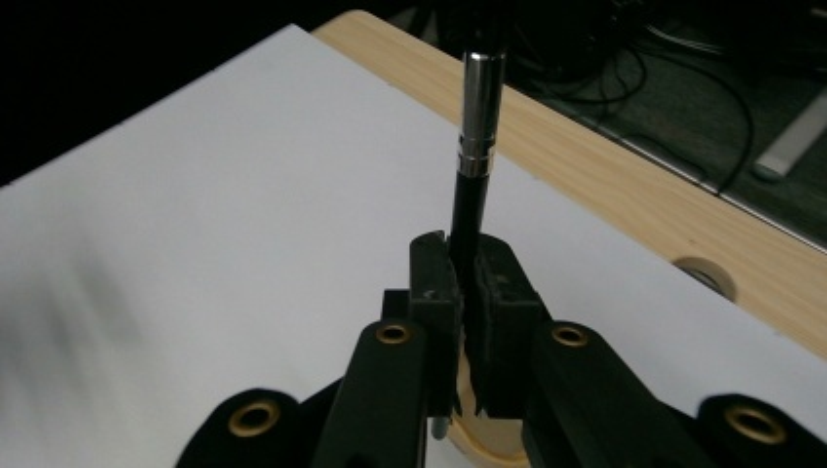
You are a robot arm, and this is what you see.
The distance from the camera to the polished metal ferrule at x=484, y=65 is 6.9 cm.
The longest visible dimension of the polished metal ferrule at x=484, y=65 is 2.2 cm.
